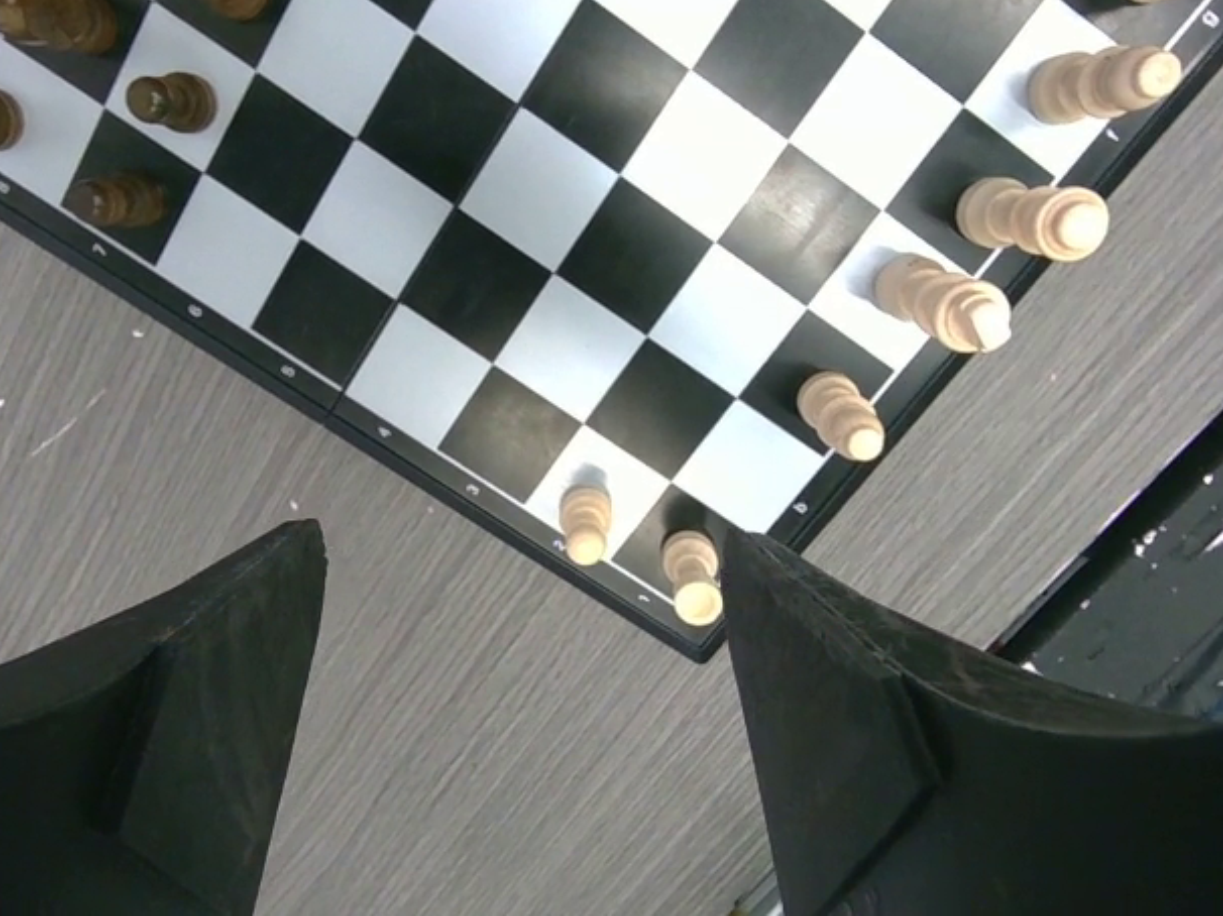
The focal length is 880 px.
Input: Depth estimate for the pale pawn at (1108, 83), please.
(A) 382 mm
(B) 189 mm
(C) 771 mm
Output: (B)
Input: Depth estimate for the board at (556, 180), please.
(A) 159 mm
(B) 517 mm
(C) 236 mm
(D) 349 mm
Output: (C)
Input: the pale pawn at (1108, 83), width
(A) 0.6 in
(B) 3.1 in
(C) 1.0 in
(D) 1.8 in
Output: (A)
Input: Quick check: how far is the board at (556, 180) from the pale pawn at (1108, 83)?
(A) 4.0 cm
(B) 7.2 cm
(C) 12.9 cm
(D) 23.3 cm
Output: (C)
